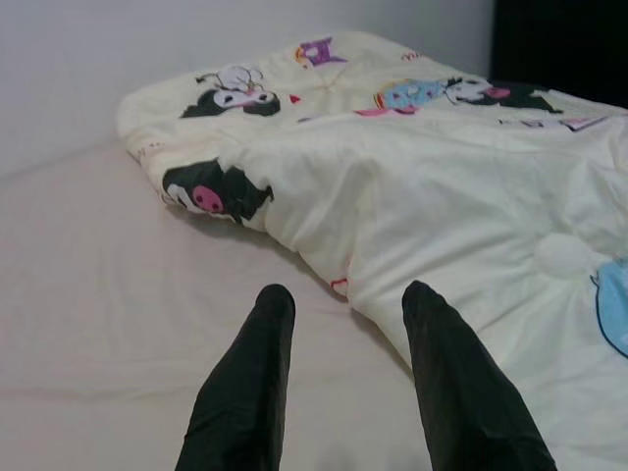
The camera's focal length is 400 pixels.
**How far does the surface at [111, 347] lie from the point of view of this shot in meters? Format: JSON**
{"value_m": 0.391}

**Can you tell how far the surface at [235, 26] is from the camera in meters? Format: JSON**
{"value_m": 0.861}

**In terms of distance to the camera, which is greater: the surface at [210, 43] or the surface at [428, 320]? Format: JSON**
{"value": "surface at [210, 43]"}

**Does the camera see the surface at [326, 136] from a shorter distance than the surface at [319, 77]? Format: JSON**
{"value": true}

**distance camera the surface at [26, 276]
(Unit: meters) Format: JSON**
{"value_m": 0.518}

